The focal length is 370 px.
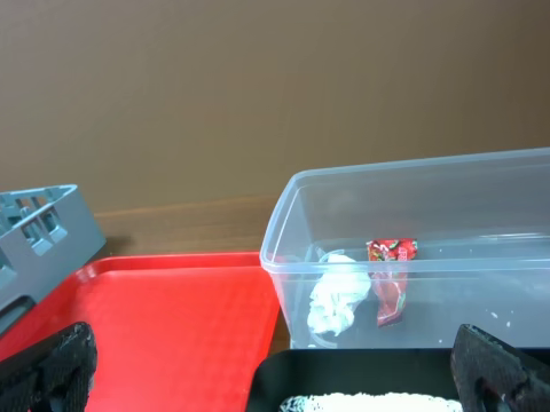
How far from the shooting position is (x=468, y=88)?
523mm

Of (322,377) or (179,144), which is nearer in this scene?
(322,377)

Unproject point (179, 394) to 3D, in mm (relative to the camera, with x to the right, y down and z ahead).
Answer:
(-79, 156, 307)

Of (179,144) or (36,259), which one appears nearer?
(36,259)

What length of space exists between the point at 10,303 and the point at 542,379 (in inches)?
20.05

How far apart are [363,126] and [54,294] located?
486mm

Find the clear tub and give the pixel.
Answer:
(461, 184)

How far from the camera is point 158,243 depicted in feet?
1.842

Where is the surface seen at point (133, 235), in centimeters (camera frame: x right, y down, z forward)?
(-23.0, 4.7, 60.2)

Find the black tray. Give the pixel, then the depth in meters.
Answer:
[369,372], 0.269 meters

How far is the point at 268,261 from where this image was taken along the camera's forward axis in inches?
10.90

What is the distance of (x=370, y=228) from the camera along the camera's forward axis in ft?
1.387

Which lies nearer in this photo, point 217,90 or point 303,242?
point 303,242

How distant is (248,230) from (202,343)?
0.705 feet

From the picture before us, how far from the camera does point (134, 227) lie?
0.629 meters

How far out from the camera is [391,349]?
0.859ft

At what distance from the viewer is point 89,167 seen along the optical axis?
683 millimetres

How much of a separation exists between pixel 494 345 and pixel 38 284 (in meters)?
0.518

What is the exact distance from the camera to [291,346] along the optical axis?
320 mm
